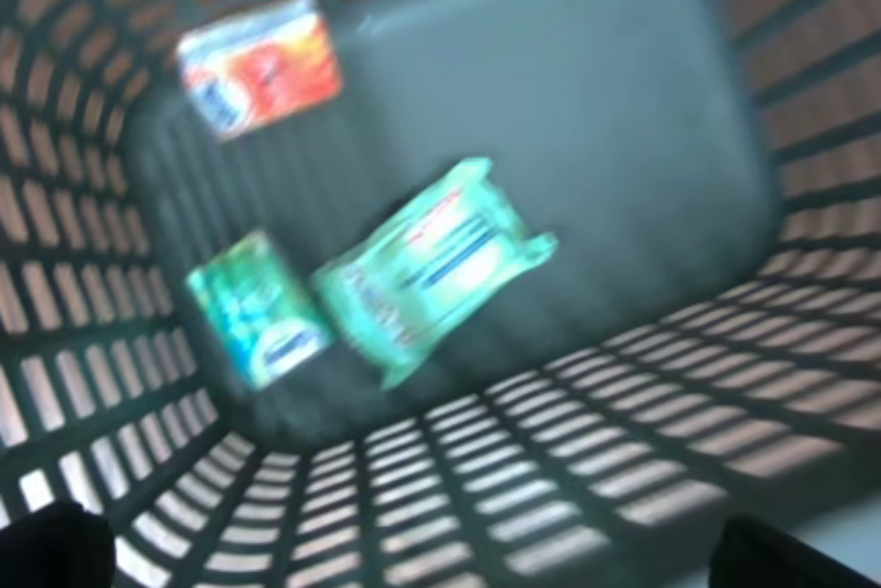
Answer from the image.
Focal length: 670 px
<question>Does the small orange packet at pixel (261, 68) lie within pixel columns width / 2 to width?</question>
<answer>no</answer>
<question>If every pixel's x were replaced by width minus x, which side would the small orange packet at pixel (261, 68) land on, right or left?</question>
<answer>right</answer>
